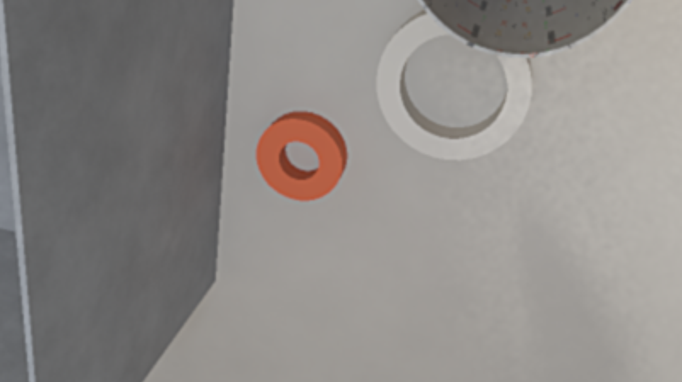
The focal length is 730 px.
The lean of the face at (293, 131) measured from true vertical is 90 degrees.
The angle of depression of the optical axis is 61 degrees.
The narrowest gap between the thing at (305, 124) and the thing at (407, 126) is 1.8 in.
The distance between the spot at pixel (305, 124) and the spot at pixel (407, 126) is 3.1 in.
